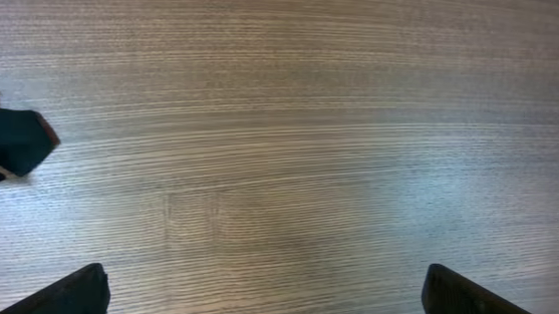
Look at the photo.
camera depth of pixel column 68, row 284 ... 3.0 inches
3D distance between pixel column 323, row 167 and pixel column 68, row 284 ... 8.8 inches
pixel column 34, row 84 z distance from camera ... 9.2 inches
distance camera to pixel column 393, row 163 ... 11.6 inches
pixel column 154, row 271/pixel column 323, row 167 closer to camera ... pixel column 154, row 271
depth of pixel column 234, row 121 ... 10.4 inches
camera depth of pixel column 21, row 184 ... 8.9 inches
